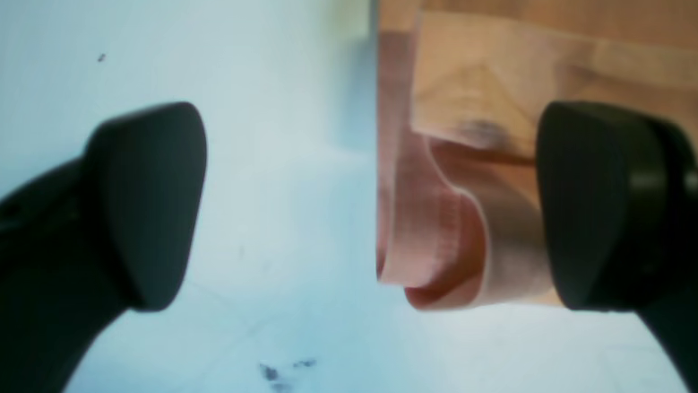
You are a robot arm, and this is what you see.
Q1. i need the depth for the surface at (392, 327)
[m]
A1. It's 0.160 m away.

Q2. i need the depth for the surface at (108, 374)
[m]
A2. It's 0.178 m away.

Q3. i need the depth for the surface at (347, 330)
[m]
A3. It's 0.162 m away.

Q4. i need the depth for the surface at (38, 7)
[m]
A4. It's 0.174 m away.

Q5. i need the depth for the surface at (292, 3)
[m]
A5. It's 0.160 m away.

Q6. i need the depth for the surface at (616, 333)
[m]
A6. It's 0.148 m away.

